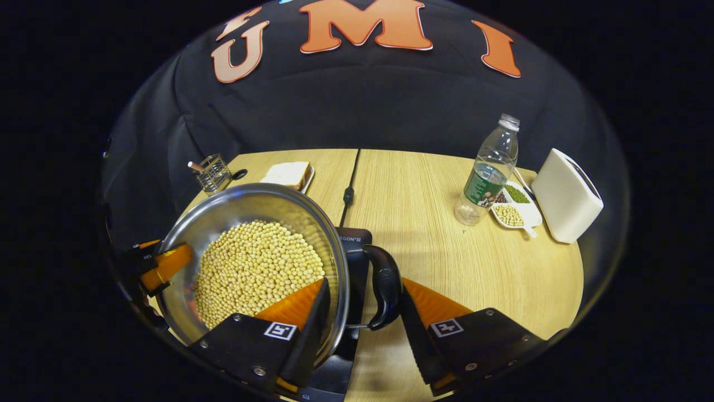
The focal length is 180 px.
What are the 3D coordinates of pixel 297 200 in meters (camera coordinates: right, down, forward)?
(-0.064, -0.005, 0.182)

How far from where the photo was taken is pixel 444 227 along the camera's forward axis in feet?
0.952

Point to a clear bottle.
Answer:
[488,173]

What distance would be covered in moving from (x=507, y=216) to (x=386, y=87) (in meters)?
0.475

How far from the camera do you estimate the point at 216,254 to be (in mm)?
190

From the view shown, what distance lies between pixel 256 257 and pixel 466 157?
2.175 ft

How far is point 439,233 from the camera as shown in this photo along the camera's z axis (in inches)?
11.07

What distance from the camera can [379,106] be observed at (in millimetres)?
443

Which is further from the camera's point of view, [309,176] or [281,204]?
[309,176]

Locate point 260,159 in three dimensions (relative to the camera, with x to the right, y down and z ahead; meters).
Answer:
(-0.302, -0.162, 0.482)

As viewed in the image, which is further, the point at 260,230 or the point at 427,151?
the point at 427,151

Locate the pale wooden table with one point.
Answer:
(435,234)

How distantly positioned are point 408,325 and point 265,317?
0.287 feet

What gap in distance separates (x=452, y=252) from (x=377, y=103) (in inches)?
18.34

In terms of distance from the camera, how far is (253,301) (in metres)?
0.148

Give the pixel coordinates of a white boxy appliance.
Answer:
[566, 195]

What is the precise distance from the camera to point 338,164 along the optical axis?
0.438 m

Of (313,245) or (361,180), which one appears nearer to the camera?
(313,245)

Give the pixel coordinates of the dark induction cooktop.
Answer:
(354, 262)

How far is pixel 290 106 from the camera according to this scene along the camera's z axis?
437mm

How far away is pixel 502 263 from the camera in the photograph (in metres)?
0.216
